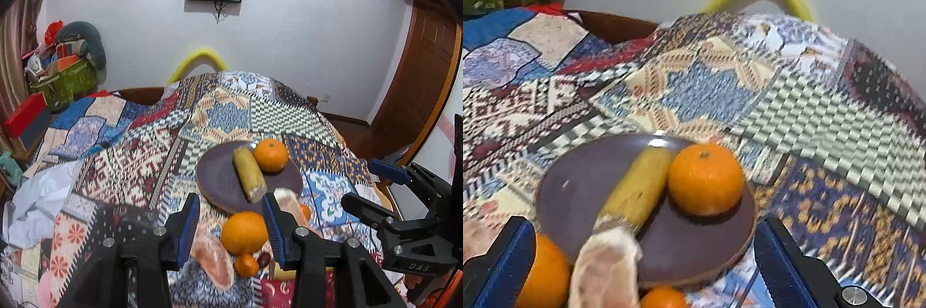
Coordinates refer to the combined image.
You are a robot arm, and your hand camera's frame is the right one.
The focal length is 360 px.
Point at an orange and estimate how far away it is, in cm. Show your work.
Location: (705, 179)
Edge pixels: (666, 180), (746, 180)
Span in the image = 746 - 666 = 80 px
Physical span: about 6.8 cm
Distance from the camera = focal length * physical span / span in the image = 360 * 6.8 / 80 = 30.6 cm
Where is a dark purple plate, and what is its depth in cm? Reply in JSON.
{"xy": [584, 191], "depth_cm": 32.3}
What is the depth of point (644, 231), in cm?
29.4
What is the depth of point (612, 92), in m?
0.47
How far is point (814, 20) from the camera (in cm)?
125.7
